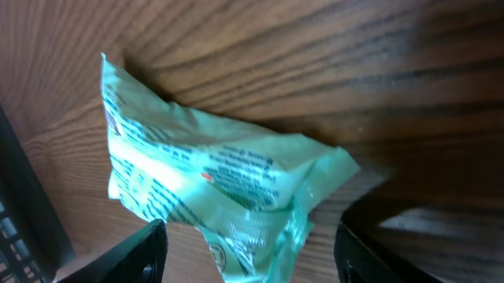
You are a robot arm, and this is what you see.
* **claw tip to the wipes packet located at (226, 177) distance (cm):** 2.5
